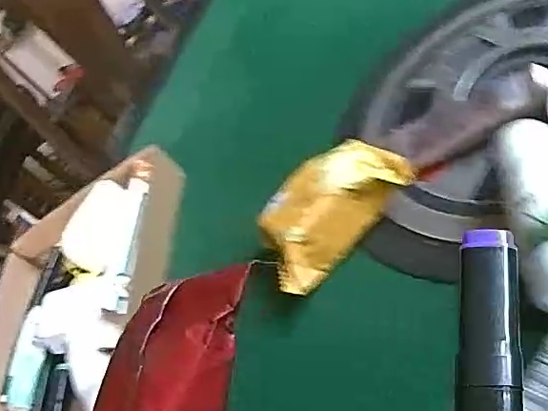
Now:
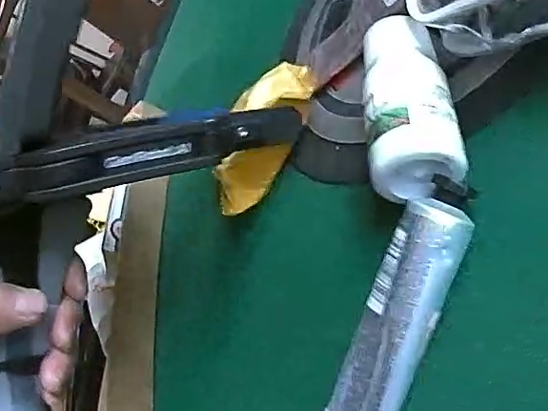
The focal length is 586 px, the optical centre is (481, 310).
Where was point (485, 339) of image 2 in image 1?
out of view
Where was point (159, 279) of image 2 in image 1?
hidden
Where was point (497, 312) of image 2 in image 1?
out of view
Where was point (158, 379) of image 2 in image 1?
out of view
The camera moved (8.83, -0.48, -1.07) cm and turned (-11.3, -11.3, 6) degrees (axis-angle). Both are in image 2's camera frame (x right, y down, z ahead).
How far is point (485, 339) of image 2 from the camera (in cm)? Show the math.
Same point in image 1: out of view, so can't triangulate
Depth ≈ 18.6 cm
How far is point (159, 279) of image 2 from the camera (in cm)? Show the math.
Same point in image 1: hidden, so can't triangulate
Depth ≈ 35.3 cm
